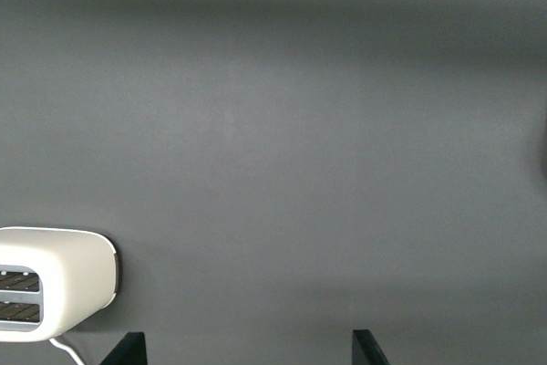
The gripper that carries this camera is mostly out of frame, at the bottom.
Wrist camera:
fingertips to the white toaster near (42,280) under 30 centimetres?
no
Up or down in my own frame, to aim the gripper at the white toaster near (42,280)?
down
